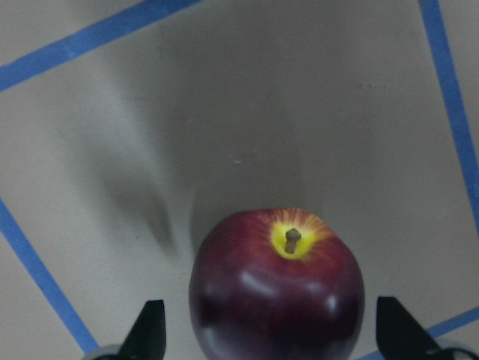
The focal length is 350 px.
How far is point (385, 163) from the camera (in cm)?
19.6
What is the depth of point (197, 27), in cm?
16.8
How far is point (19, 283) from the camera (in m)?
0.192
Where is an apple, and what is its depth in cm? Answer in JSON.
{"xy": [277, 288], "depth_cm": 15.0}
